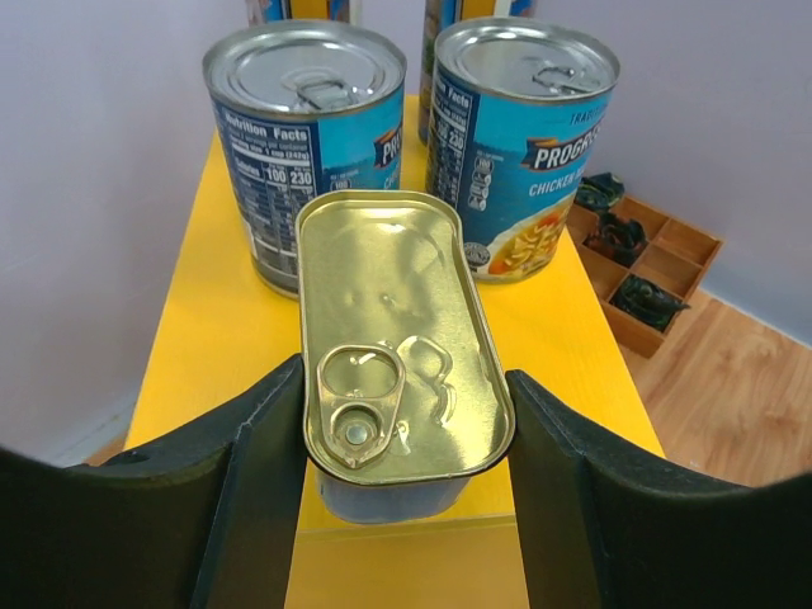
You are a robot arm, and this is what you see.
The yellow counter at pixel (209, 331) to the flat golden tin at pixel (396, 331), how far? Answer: 15.2 centimeters
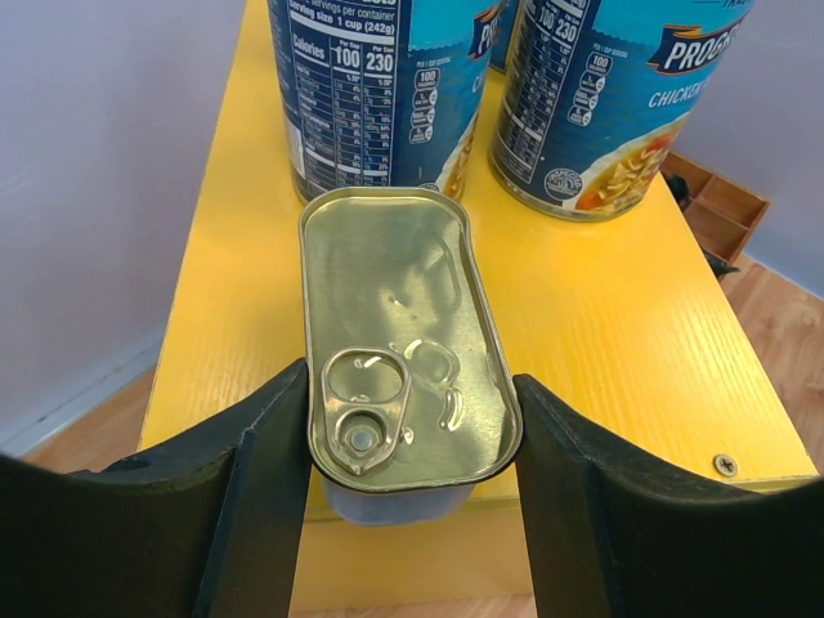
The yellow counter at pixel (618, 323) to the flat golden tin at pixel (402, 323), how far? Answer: 11.3 centimeters
